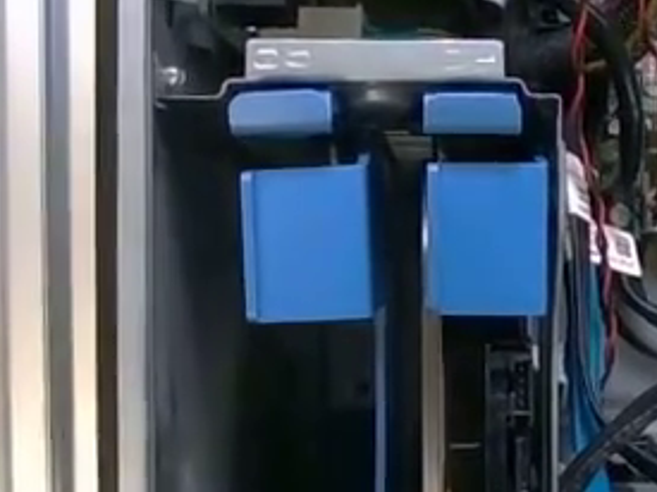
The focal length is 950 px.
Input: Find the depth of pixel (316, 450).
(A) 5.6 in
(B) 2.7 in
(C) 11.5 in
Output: (C)
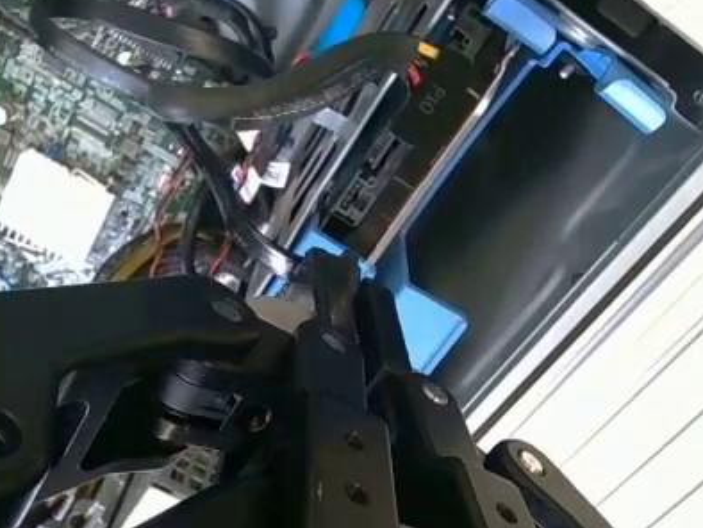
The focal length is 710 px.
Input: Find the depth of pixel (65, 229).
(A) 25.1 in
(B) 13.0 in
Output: (B)
